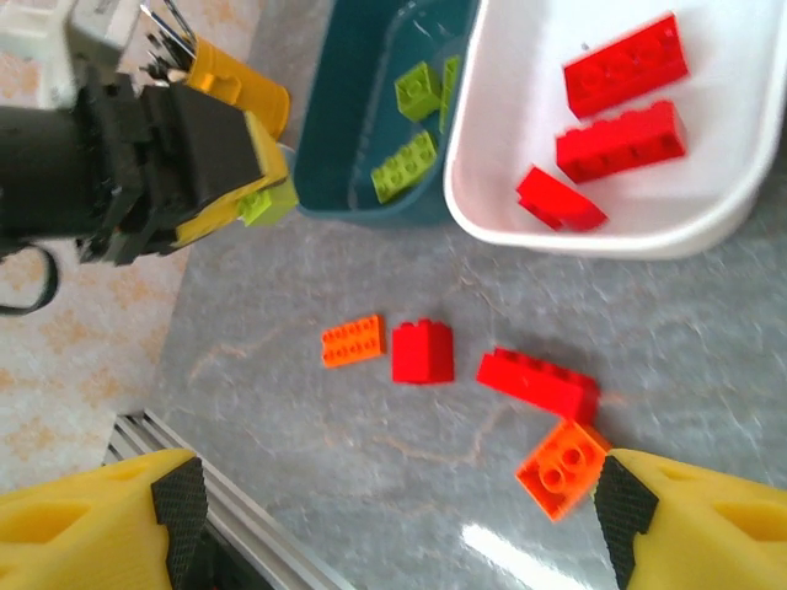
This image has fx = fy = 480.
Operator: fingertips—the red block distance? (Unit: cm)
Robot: 22.8 cm
